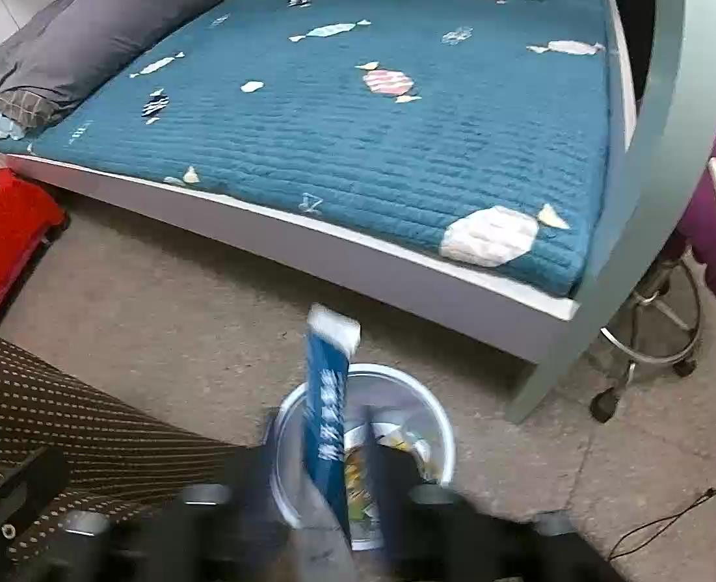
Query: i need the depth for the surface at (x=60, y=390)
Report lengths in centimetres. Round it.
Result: Estimated at 33cm.
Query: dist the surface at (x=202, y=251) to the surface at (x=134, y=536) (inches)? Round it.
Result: 42in
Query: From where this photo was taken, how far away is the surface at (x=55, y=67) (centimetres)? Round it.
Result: It's about 75cm away.
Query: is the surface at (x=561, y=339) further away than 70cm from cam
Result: no
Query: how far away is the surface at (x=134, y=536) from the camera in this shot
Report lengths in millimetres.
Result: That's 57mm.
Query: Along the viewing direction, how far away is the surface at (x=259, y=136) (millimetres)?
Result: The camera is 561mm from the surface at (x=259, y=136).
